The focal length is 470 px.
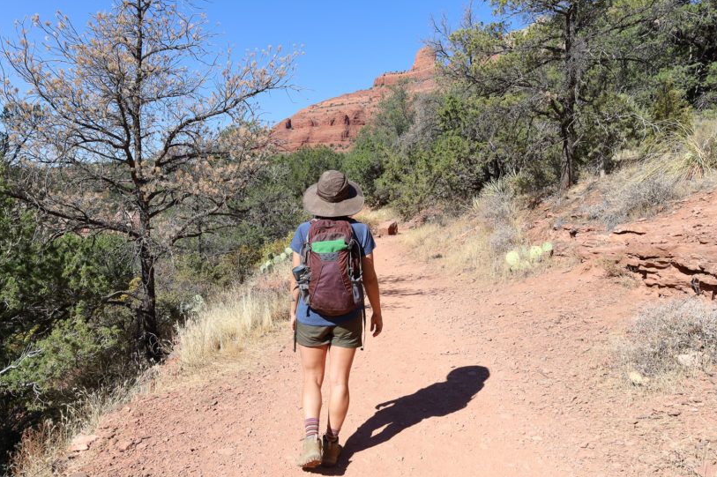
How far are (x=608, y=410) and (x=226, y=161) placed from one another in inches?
226

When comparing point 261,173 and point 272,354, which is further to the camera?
point 261,173

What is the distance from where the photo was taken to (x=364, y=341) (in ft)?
20.1

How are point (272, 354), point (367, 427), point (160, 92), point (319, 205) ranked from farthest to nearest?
point (160, 92) > point (272, 354) > point (367, 427) > point (319, 205)

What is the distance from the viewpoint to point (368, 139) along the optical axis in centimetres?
3641

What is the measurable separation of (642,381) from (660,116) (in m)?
8.99

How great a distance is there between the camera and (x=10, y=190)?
18.7 ft

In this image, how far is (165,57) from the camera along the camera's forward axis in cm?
674

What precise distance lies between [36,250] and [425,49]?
10.4 m

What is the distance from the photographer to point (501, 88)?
1068 centimetres

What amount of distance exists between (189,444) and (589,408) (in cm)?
306

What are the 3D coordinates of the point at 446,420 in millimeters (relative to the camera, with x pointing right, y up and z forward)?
(691, -1436, 3697)

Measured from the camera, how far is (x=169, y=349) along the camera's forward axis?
6.66 metres

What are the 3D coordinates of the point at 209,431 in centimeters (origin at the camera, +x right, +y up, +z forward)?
(-122, -158, 372)

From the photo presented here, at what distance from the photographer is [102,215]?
21.5ft

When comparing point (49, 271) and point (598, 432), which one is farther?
point (49, 271)

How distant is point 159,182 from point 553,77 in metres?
8.78

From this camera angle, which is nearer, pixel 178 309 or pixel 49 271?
pixel 49 271

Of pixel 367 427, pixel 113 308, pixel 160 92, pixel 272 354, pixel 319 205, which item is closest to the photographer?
pixel 319 205

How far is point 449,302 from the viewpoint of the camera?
23.7ft

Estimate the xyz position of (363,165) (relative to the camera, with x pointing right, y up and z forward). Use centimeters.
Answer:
(27, 427, 2785)

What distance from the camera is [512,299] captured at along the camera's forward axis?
21.8 feet

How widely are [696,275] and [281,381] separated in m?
4.37
